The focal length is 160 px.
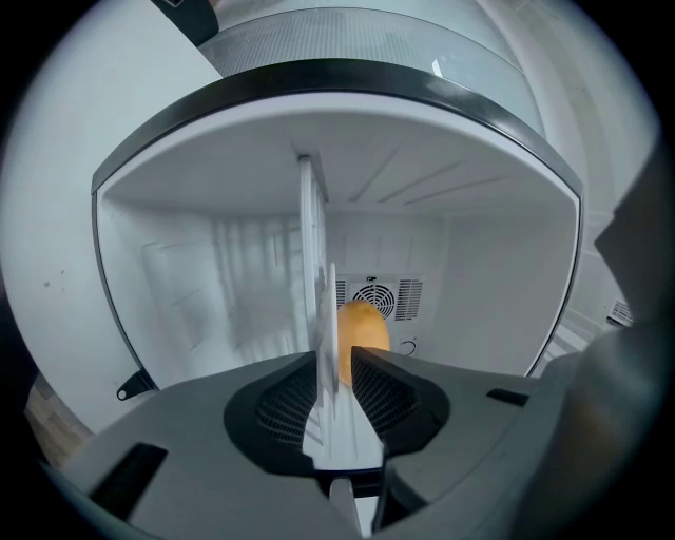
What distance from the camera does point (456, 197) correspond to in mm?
124

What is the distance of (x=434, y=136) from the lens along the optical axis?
0.156ft

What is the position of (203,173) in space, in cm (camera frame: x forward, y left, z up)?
(8.8, 10.2, 7.4)

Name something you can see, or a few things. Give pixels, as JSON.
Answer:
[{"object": "orange", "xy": [364, 327]}, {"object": "plate", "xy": [322, 316]}]

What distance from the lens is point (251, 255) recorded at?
9.68 inches

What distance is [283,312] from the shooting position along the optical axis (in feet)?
0.914

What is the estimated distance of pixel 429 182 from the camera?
0.101 m

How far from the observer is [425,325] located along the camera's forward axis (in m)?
0.294

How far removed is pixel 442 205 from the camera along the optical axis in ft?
0.534

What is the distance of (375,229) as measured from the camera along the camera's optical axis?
0.812 feet

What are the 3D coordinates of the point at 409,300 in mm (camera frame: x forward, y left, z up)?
(280, -135, -55)

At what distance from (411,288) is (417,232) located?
100 mm

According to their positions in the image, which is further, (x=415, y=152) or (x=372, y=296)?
(x=372, y=296)

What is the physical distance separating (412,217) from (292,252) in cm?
20.6

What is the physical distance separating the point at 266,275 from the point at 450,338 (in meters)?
0.339

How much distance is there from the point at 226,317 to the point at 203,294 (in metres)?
0.062

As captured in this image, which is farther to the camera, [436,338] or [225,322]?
[436,338]

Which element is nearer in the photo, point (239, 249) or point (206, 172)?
point (206, 172)
